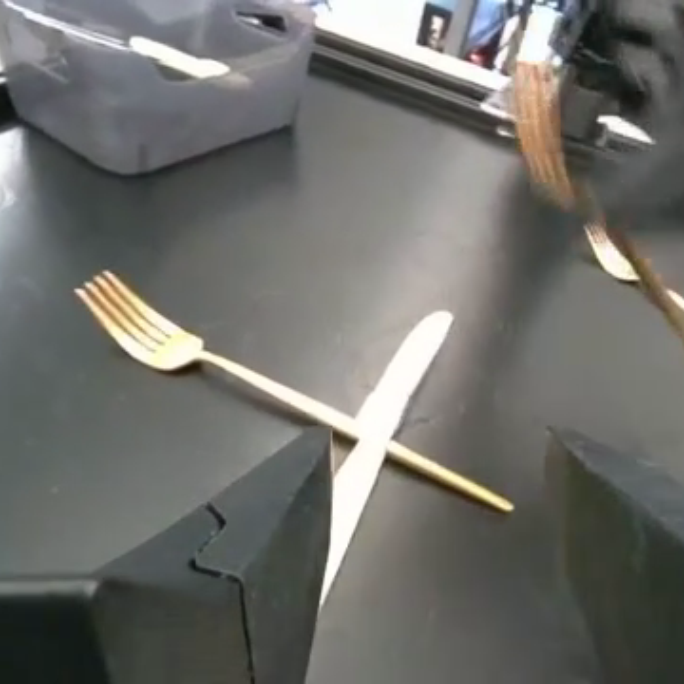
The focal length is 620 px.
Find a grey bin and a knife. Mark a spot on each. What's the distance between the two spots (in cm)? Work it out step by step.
Grey bin: pixel (139, 114), depth: about 37.1 cm
Knife: pixel (380, 417), depth: about 28.6 cm
Offset in the image plane: about 22.7 cm
Depth offset = 37.1 - 28.6 = 8.5 cm
Straight-line distance = sqrt(offset in the image plane^2 + depth offset^2) = sqrt(22.7^2 + 8.5^2) = 24.2 cm
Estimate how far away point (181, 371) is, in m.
0.284
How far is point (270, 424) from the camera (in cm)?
27.1
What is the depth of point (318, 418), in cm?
27.7
